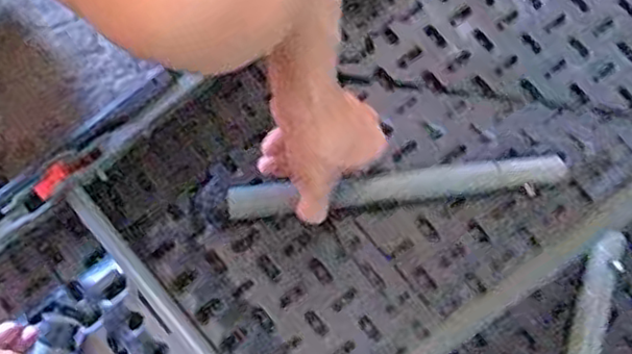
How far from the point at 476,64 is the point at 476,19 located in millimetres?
42

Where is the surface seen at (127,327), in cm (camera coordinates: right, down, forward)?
(-15.0, 12.0, 56.5)

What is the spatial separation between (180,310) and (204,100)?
0.178 metres

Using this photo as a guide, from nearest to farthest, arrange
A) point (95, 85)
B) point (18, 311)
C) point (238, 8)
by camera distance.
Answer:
point (238, 8), point (18, 311), point (95, 85)

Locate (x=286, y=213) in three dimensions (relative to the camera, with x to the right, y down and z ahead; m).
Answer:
(-0.025, 0.031, 0.592)

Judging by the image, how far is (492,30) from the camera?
2.078ft

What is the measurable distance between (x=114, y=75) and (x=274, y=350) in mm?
280

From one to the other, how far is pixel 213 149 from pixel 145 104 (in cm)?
6.8

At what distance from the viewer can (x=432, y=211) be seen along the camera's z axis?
59.3 cm

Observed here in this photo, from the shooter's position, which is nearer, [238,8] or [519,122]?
[238,8]

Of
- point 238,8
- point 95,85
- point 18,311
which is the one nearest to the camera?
point 238,8

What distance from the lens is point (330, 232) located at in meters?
0.589

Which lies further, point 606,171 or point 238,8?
point 606,171

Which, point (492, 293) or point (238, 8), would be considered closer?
point (238, 8)

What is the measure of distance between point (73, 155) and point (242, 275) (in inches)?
6.58

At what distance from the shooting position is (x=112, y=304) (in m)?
0.566

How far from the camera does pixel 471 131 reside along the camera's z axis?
61.4 cm

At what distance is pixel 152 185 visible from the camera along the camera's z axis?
0.589 m

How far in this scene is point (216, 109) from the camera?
0.605 metres

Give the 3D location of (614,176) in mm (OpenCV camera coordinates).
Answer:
(257, 0, 617)

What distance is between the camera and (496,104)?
0.618 meters

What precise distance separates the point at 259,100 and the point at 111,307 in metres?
0.210

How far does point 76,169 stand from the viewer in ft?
1.856
